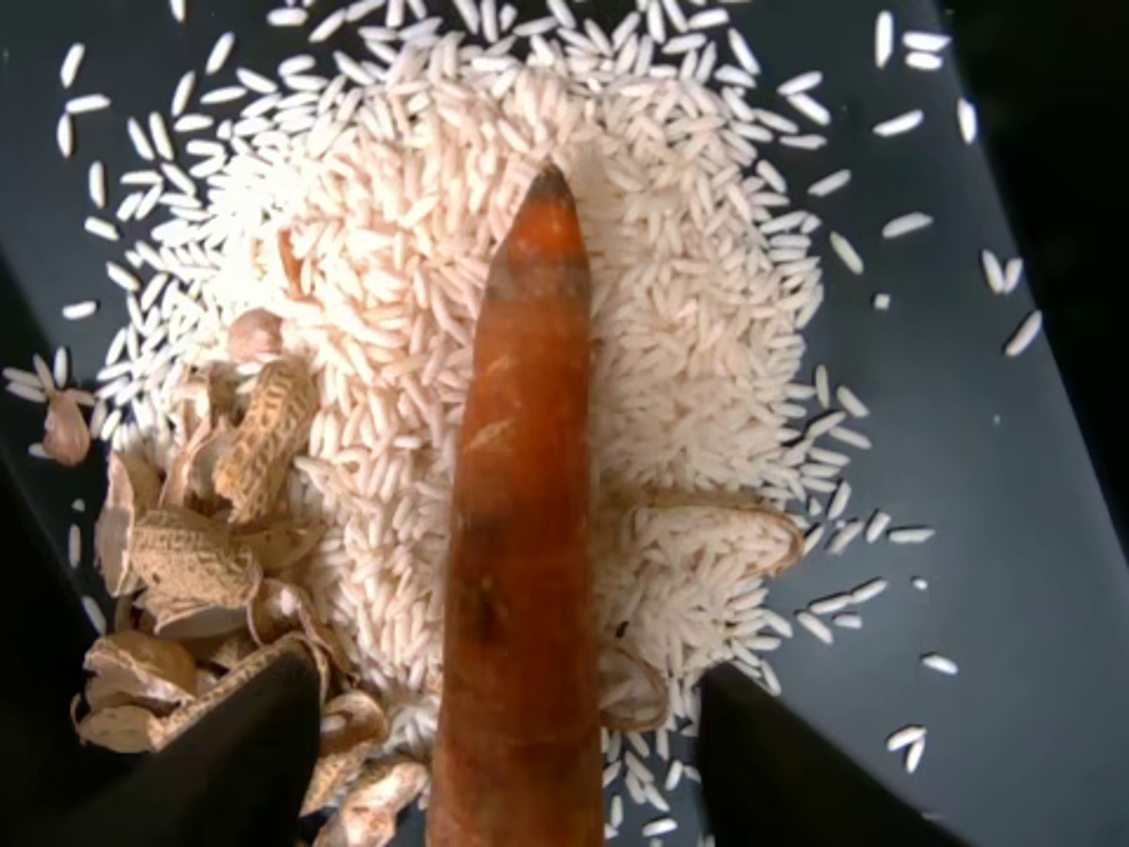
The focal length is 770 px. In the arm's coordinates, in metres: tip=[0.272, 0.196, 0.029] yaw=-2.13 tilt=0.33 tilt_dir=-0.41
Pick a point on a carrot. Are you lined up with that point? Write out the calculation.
Carrot: pixel (516, 744)
Where the gripper would land: (503, 685)
Error right in the picture ≈ 0.002 m
Error up in the picture ≈ -0.007 m
Picture right, in the arm's axes = (cos(yaw), sin(yaw)) = (cos(-2.13), sin(-2.13)) = (-0.531, -0.848)
Picture up, in the arm's axes = (-sin(yaw), cos(yaw)) = (0.848, -0.531)
Move = error right · picture right + error up · picture up = 0.002 · (-0.531, -0.848) + (-0.007) · (0.848, -0.531) = (-0.007, 0.002) m
New position = tip + move = (0.272, 0.196) + (-0.007, 0.002) = (0.265, 0.198) m
Length of the move = √((-0.007)² + 0.002²) = 0.007 m
Lined up (within 0.02 m)? 0.007 < 0.02, so yes
